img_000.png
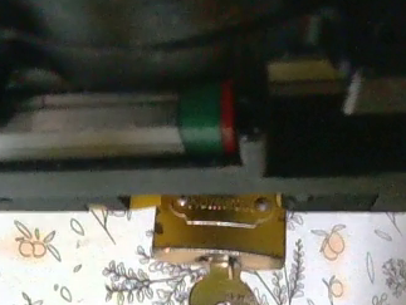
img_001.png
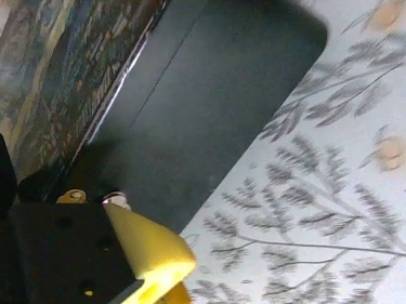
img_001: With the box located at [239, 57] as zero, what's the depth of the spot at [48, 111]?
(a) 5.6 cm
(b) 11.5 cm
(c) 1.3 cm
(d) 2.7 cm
d
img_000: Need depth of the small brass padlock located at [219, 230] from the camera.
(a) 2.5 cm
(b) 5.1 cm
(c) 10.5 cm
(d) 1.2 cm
c
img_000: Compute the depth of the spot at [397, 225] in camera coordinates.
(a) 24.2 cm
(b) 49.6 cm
a
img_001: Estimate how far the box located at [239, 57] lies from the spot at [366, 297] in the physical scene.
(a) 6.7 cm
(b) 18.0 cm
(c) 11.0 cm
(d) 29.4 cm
c
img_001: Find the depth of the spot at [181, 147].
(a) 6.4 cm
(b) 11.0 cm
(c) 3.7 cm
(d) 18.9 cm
d
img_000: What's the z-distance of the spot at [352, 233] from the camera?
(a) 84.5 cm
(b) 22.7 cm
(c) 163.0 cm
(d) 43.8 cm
b
